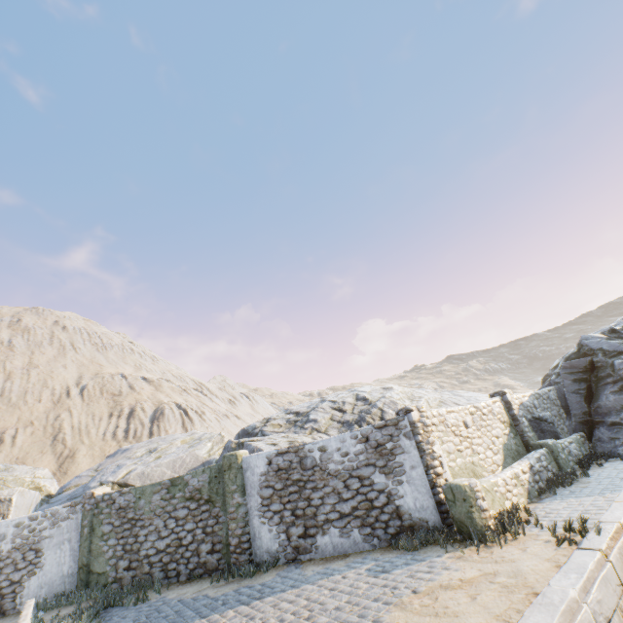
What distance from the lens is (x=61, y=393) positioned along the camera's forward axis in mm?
45281

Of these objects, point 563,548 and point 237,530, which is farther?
point 237,530

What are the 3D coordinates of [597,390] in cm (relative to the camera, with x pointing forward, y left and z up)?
(1316, -1207, -335)

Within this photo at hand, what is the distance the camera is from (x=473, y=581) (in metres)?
5.39

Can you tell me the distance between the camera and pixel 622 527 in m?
5.94

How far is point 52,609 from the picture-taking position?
10.0m

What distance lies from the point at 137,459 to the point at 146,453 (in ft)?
2.41

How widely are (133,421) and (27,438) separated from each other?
1037cm

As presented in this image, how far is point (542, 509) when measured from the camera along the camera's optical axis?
8070mm

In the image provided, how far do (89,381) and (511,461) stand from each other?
2365 inches

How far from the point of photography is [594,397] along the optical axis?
43.5 ft

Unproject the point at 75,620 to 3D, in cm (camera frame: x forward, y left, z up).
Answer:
(784, 594, -777)

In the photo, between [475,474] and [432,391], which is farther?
[432,391]

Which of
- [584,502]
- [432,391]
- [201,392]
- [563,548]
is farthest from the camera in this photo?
[201,392]

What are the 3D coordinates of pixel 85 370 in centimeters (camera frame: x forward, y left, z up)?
(5547, 4030, -1049)

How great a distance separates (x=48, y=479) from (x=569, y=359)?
96.3 feet

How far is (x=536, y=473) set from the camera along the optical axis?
9836 millimetres

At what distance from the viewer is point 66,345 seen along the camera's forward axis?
61125 millimetres

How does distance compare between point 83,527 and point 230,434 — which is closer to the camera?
point 83,527

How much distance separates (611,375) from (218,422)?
45.4 meters

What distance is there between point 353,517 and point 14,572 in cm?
1265

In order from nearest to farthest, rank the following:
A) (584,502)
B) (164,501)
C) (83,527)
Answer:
(584,502), (164,501), (83,527)

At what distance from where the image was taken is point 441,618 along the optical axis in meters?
4.58
